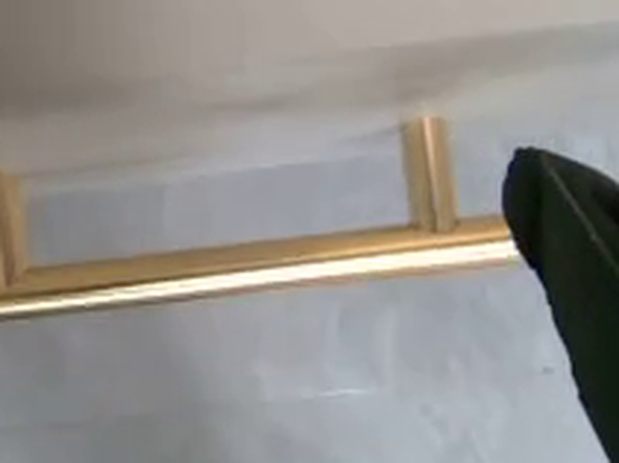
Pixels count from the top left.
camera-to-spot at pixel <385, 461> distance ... 68.8 cm
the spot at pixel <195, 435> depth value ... 67.0 cm
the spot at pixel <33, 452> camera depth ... 65.6 cm
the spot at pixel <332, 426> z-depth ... 68.3 cm
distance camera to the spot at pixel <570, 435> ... 70.3 cm
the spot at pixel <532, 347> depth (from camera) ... 69.8 cm
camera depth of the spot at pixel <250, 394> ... 67.7 cm
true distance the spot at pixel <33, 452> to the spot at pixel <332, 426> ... 20.8 cm
